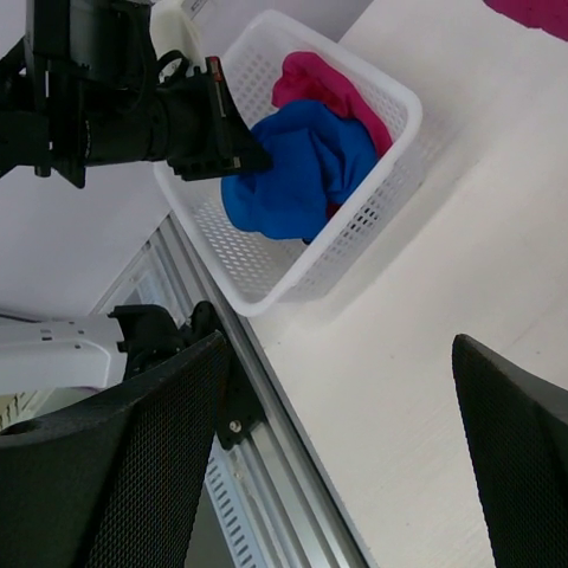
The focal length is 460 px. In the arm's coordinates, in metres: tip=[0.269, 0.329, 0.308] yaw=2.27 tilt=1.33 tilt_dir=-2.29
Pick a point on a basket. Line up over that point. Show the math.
Basket: at (350, 255)
Spot straight below the gripper: (540, 423)
Offset right in the picture ≈ -0.161 m
Offset up in the picture ≈ 0.183 m
Picture right, in the arm's axes = (cos(yaw), sin(yaw)) = (cos(2.27), sin(2.27)) = (-0.644, 0.765)
Picture up, in the arm's axes = (-sin(yaw), cos(yaw)) = (-0.765, -0.644)
Move = offset right × picture right + offset up × picture up = -0.161 × (-0.644, 0.765) + 0.183 × (-0.765, -0.644) = (-0.036, -0.241) m
Target = tip + move = (0.269, 0.329) + (-0.036, -0.241) = (0.233, 0.088) m
Distance to move = √((-0.036)² + (-0.241)²) = 0.244 m
Lined up before the move (within 0.02 m)? 0.244 ≥ 0.02, so no
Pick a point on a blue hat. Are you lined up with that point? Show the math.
Blue hat: at (298, 172)
Spot straight below the gripper: (540, 423)
Offset right in the picture ≈ -0.182 m
Offset up in the picture ≈ 0.259 m
Picture right, in the arm's axes = (cos(yaw), sin(yaw)) = (cos(2.27), sin(2.27)) = (-0.644, 0.765)
Picture up, in the arm's axes = (-sin(yaw), cos(yaw)) = (-0.765, -0.644)
Move = offset right × picture right + offset up × picture up = -0.182 × (-0.644, 0.765) + 0.259 × (-0.765, -0.644) = (-0.081, -0.306) m
Target = tip + move = (0.269, 0.329) + (-0.081, -0.306) = (0.188, 0.023) m
Distance to move = √((-0.081)² + (-0.306)²) = 0.317 m
Lined up (within 0.02 m)? 0.317 ≥ 0.02, so no
